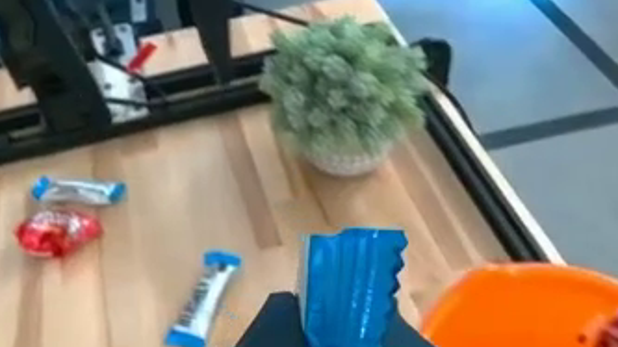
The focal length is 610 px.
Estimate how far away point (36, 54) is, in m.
0.562
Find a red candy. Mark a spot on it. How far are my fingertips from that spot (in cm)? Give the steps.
Where the fingertips would meet: at (345, 333), depth ~ 10.9 cm
Red candy: at (52, 234), depth ~ 55.6 cm
Ahead = object depth - fingertip depth = 55.6 - 10.9 = 44.7 cm
Right of the fingertips ~ -22.5 cm
Down from the fingertips ~ -1.5 cm
Distance = sqrt(ahead**2 + right**2 + down**2) = sqrt(44.7**2 + (-22.5)**2 + (-1.5)**2) = 50.1 cm
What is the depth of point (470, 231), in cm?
54.7
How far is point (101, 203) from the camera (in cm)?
59.4
